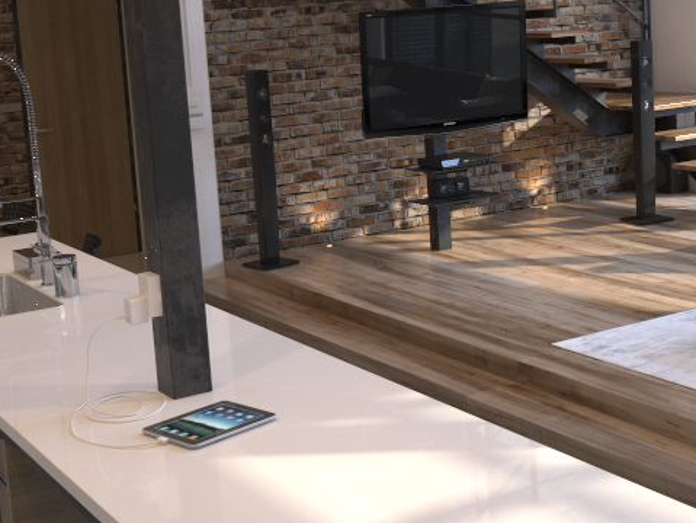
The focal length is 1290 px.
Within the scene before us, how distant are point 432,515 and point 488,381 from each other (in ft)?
11.3

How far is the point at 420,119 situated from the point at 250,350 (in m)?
4.47

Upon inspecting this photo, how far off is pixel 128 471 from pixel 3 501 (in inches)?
27.3

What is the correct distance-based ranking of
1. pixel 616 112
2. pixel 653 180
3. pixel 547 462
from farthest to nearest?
pixel 616 112, pixel 653 180, pixel 547 462

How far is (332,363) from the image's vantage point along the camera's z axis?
3.24 meters

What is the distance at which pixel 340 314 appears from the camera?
697 centimetres

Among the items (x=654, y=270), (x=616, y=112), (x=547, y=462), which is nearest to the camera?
(x=547, y=462)

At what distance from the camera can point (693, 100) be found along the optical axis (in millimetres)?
8855

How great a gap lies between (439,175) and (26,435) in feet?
17.6

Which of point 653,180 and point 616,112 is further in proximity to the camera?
point 616,112

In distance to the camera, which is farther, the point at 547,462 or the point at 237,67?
the point at 237,67

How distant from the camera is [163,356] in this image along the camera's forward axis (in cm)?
306

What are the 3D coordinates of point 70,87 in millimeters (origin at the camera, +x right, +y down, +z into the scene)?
(-2015, -1263, 9335)

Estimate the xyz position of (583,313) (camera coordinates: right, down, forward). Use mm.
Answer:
(1157, 252, 6339)

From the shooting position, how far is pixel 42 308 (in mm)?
4336

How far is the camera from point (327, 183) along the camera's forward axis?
8514 millimetres

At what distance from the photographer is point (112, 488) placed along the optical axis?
2.51 meters

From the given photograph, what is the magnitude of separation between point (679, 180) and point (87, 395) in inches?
289

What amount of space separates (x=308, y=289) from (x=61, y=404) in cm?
421

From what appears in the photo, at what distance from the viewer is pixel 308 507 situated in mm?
2353

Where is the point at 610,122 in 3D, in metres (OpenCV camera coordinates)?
(1.87, -0.98, 9.07)

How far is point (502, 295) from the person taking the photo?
680 centimetres
